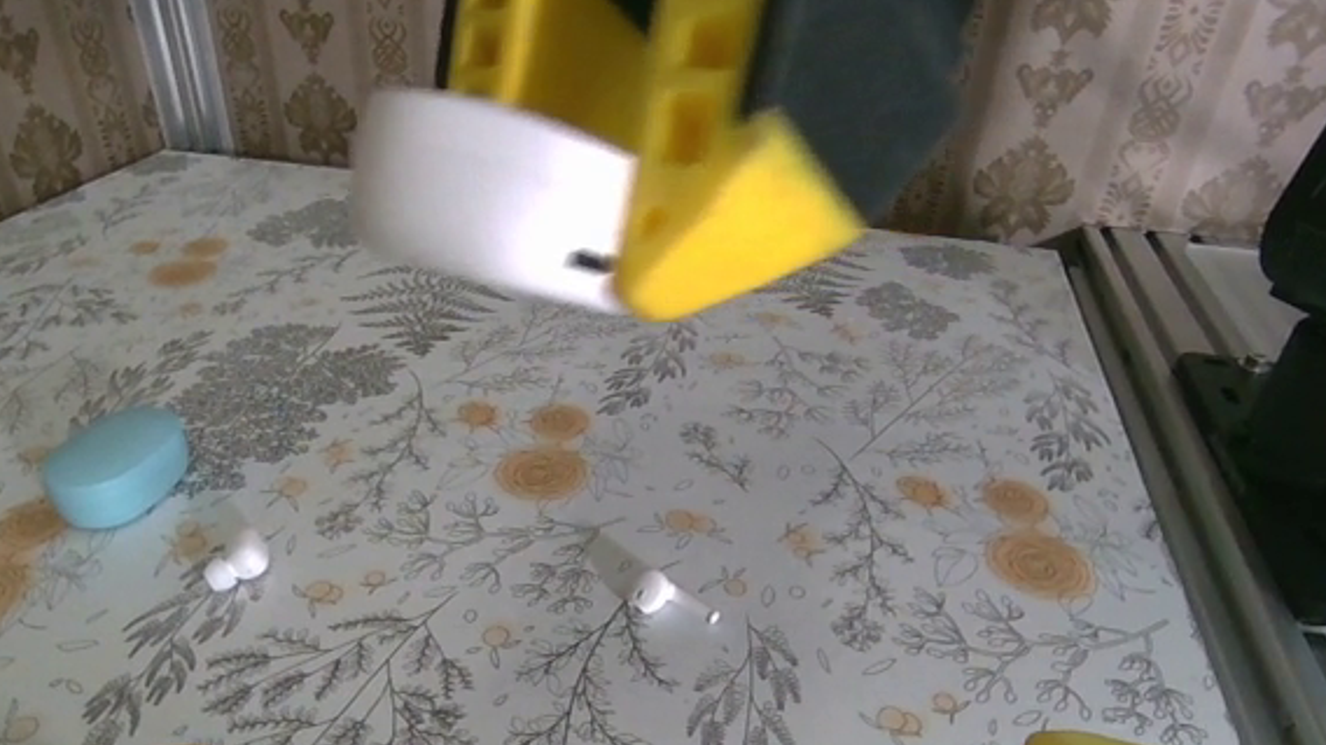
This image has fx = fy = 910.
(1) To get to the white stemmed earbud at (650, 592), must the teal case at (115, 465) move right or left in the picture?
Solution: right
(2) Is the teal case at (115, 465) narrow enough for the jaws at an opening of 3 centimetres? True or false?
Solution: false
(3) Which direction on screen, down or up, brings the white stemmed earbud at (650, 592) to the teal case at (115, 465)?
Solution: up
